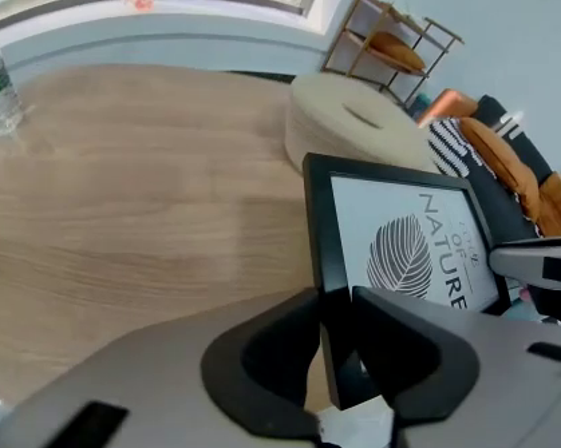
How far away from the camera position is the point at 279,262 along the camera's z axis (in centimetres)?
23.3

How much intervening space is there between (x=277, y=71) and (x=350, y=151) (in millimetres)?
1262

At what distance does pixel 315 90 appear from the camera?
0.749 ft

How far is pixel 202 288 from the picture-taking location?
20.8 centimetres

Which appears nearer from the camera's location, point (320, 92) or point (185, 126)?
point (320, 92)

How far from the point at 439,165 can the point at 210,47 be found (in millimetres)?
1467

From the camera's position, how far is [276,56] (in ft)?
3.268

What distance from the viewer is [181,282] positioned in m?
0.206

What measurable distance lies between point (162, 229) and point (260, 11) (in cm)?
137.3

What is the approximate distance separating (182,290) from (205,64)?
1.221m

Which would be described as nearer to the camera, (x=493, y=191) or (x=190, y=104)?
(x=190, y=104)

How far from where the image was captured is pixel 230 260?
0.225m

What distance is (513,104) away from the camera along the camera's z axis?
714 mm

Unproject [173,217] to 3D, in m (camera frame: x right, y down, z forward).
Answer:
(-0.121, -0.005, 0.229)

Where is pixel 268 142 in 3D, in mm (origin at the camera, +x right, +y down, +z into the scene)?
(-22, -125, 302)

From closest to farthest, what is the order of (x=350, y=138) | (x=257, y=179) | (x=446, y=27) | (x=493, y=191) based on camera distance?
(x=350, y=138) < (x=257, y=179) < (x=493, y=191) < (x=446, y=27)

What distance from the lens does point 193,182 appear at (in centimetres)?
25.0

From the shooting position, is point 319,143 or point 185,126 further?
point 185,126

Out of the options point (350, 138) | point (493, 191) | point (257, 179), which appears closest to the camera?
point (350, 138)

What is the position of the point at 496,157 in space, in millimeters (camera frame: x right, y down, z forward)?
(1172, -333, 673)

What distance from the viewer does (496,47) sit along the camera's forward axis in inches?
23.70

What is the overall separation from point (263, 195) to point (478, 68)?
2056 mm

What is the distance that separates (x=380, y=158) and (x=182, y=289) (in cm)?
25.5
